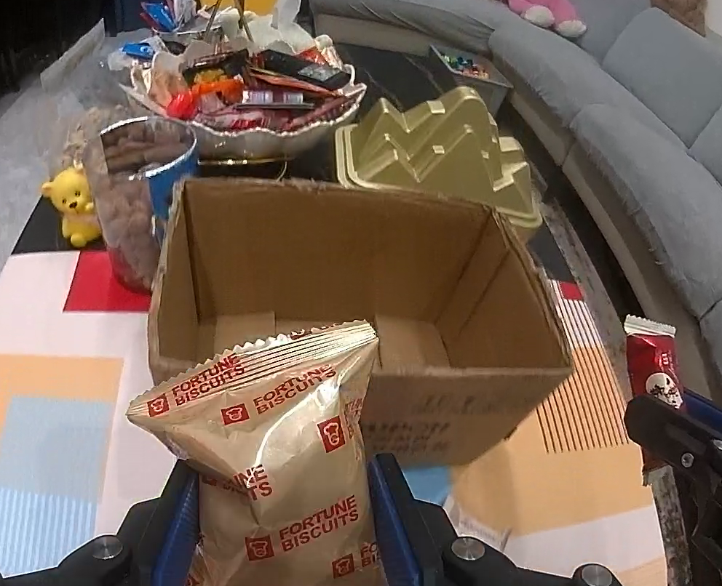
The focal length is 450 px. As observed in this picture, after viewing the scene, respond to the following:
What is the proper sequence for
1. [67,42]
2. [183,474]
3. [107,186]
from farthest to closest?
[67,42] > [107,186] > [183,474]

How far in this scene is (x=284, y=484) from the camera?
8.8 cm

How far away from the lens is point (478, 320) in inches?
14.09

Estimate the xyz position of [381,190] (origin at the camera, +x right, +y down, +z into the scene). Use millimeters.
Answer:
(16, -71, 307)

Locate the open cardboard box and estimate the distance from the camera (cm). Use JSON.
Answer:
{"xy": [303, 263], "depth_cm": 34.4}

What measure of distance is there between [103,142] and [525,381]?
0.38 metres

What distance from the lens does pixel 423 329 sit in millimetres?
419

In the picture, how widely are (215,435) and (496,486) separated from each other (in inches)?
12.69

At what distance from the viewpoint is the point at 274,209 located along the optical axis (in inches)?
11.79

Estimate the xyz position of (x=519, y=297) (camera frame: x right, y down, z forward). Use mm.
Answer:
(112, 1, 304)

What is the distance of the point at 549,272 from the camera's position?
544 millimetres

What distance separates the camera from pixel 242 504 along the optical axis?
0.288 ft

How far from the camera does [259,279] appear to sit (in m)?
0.35

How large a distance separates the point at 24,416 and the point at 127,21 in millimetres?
2510

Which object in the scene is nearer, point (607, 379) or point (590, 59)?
point (607, 379)

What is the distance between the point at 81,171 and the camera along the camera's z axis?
1.244ft

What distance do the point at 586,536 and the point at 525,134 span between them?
5.429ft

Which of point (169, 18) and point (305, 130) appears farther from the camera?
point (169, 18)

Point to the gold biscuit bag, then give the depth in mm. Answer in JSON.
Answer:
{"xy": [284, 475], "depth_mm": 88}
